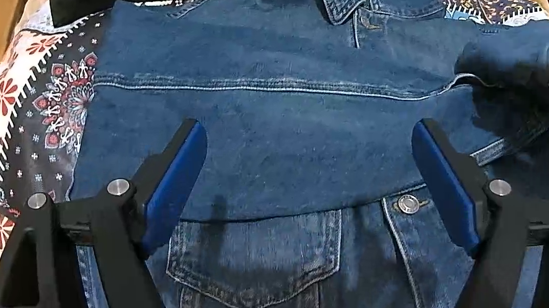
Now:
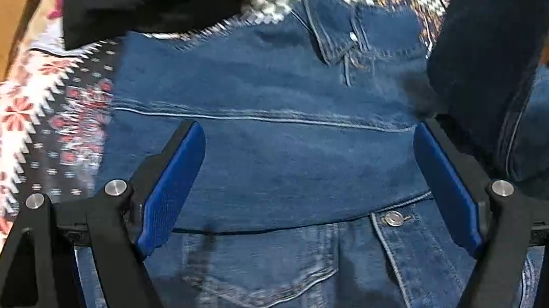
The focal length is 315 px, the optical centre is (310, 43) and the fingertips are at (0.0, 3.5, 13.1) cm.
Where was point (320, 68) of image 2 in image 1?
[325, 29]
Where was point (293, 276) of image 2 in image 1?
[288, 273]
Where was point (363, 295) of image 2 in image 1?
[368, 299]
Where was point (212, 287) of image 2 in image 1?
[195, 283]
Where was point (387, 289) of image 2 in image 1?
[396, 291]
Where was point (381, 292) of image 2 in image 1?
[389, 295]
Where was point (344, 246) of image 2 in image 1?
[349, 238]
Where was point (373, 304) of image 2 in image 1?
out of view
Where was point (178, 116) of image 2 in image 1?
[165, 89]
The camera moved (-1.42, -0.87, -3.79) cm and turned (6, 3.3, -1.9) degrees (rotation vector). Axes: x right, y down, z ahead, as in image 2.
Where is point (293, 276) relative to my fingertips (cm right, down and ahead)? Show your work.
In image 1: (288, 273)
Lens distortion: too large to triangulate
Estimated depth ≈ 17.1 cm
Right of the camera ≈ -1.2 cm
Down from the camera ≈ 16.0 cm
Offset = (right, down, depth) - fingertips = (-1.2, 16.0, 17.1) - (0.0, 3.5, 13.1) = (-1.2, 12.5, 4.0) cm
Would closing now pinch that exact spot? no
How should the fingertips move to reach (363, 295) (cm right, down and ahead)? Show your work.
In image 1: (368, 299)
Lens distortion: noticeable, but triangulation still works here
Without the rotation = (368, 299) rotated by (-6, -3.3, 1.9) degrees = (344, 358)
Parallax in y = 358 - 295 = 63 px
Pixels from centre = 358 - 43 = 315 px
Depth = (focal length × move down - pixels from centre × move ahead) / parallax = (315 × (-0.87) - 315 × (-3.79)) / 63 = (-274.05 - (-1193.85)) / 63 = 919.8 / 63 = 14.6 cm
Right of the camera ≈ 3.3 cm
Down from the camera ≈ 15.7 cm
Offset = (right, down, depth) - fingertips = (3.3, 15.7, 14.6) - (0.0, 3.5, 13.1) = (3.3, 12.2, 1.5) cm
Would closing now pinch that exact spot? no
